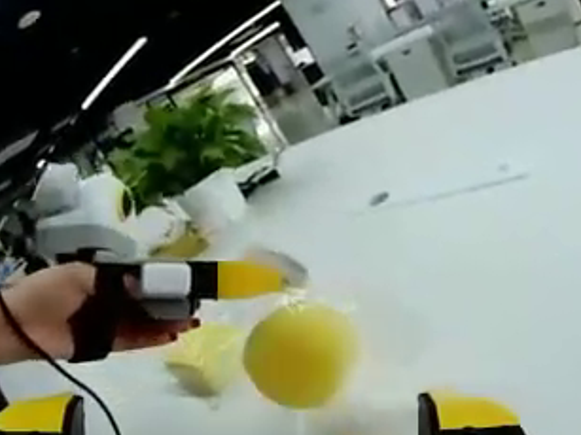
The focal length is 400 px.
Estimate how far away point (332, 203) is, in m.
0.72
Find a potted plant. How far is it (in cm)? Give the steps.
Location: (192, 144)
Edge pixels: (173, 197), (214, 91)
Size in the image = sqrt((214 - 173)^2 + (197 - 91)^2) = 114 px
True size ≈ 26.9 cm
Distance from the camera = focal length * true size / size in the image = 400 * 26.9 / 114 = 94.4 cm
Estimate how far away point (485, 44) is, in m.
2.44
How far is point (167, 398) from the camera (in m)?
0.45
